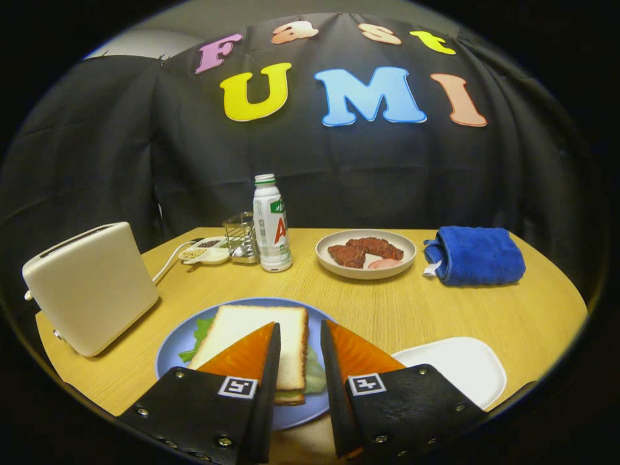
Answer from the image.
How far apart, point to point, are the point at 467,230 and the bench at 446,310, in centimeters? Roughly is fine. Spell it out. twenty-one centimetres
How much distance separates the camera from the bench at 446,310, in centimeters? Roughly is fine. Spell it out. twenty-four centimetres
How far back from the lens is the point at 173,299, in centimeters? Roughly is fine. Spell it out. thirty centimetres
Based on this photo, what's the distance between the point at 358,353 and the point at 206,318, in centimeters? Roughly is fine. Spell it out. twenty-one centimetres
